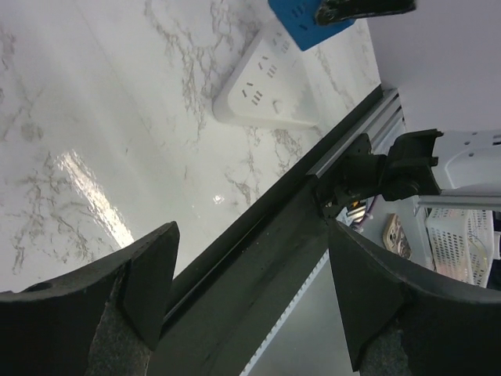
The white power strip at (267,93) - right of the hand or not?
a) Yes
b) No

a) Yes

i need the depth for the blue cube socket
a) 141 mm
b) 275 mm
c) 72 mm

b) 275 mm

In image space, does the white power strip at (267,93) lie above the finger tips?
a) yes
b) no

a) yes

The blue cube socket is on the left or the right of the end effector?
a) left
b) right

b) right

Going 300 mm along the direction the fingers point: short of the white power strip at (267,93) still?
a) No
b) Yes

a) No

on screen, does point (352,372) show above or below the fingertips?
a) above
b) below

b) below

